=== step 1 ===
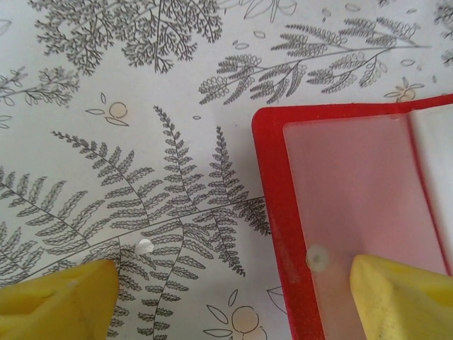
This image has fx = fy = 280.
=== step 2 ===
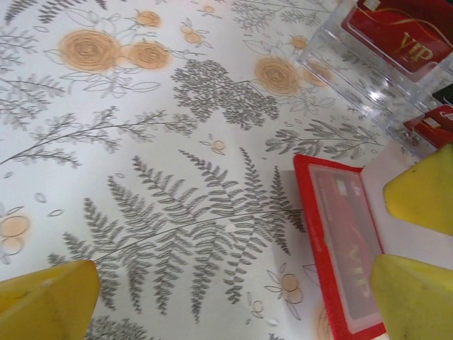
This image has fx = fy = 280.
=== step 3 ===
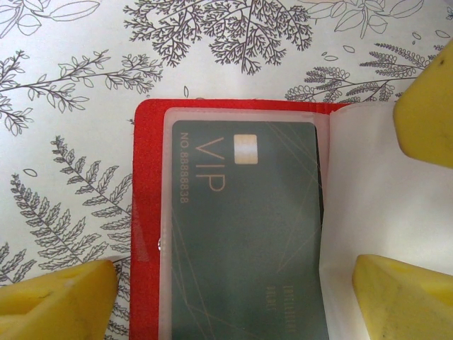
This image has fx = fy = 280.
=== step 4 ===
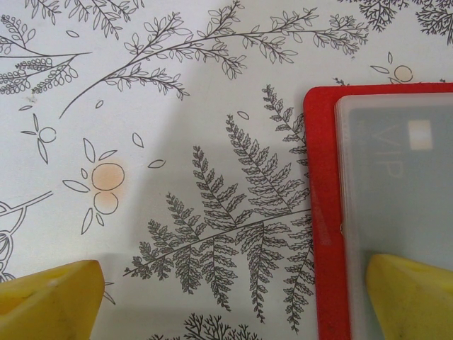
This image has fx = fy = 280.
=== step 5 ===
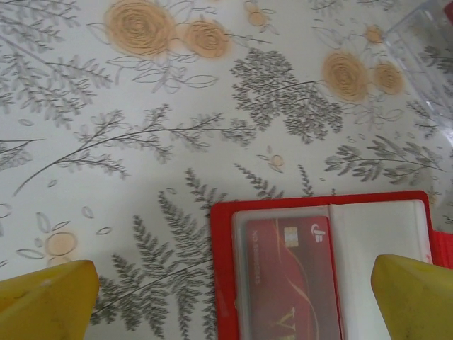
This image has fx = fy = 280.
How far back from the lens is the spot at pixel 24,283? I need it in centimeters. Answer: 7.5
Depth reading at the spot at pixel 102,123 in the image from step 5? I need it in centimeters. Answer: 14.8
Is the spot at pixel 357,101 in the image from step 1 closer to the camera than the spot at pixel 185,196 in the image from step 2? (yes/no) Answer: yes
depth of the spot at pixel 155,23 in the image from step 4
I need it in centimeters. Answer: 11.6
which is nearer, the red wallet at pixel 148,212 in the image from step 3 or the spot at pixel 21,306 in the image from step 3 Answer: spot at pixel 21,306 in the image from step 3
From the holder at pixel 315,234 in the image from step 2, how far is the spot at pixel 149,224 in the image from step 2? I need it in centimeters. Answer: 9.6
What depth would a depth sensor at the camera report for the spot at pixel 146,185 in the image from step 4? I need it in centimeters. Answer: 10.6
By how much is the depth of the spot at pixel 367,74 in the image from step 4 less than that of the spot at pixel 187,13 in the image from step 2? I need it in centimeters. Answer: 12.8
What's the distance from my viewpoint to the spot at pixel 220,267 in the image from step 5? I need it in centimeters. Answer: 14.8
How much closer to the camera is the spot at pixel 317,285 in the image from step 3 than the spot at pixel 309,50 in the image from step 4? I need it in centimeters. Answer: 2.0
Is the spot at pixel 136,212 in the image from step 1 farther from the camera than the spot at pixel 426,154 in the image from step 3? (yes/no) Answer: yes
